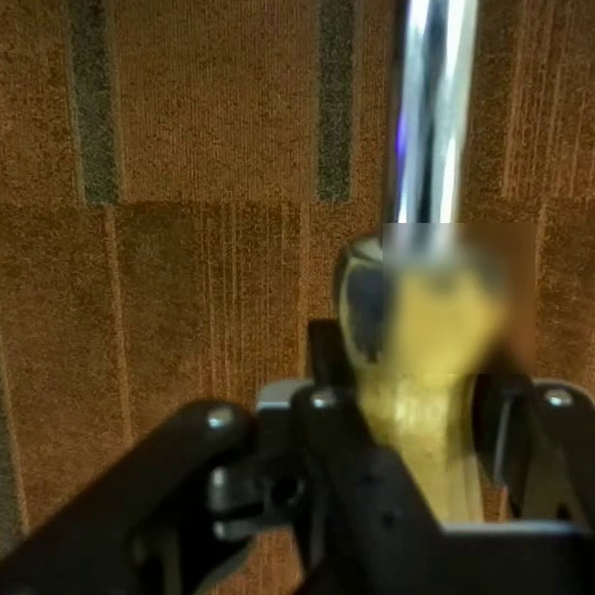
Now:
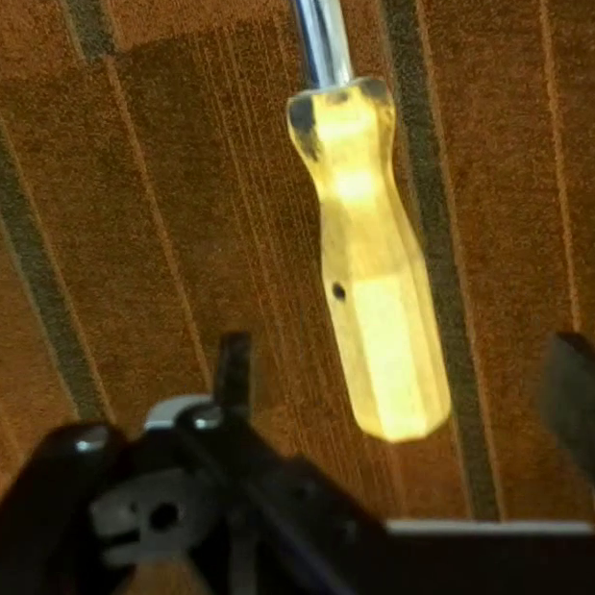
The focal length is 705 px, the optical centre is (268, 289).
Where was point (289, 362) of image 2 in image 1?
hidden
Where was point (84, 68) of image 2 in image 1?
[82, 210]
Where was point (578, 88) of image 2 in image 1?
[551, 331]
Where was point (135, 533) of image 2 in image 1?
on the gripper
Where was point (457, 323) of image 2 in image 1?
hidden
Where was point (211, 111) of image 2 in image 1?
[200, 276]
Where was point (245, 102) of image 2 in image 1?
[235, 275]
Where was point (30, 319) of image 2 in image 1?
out of view
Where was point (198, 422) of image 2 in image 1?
on the gripper
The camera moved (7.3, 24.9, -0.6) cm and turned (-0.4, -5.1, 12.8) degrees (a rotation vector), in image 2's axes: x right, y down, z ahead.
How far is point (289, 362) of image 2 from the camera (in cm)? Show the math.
In image 1: hidden, so can't triangulate
Depth ≈ 119.3 cm
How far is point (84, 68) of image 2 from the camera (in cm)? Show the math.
In image 1: (82, 210)
Lens distortion: small
With the camera's turn undone = (82, 210) rotated by (0.4, 5.1, -12.8) degrees = (134, 242)
Disparity in y = 242 − 68 = 174 px
Pixels from centre = 242 − 289 = -47 px
Depth = (focal length × move down − pixels from centre × move ahead) ÷ disparity = (705 × 24.9 − (-47) × (-0.6)) ÷ 174 = (17554.5 − 28.2) ÷ 174 = 17526.3 ÷ 174 = 100.7 cm
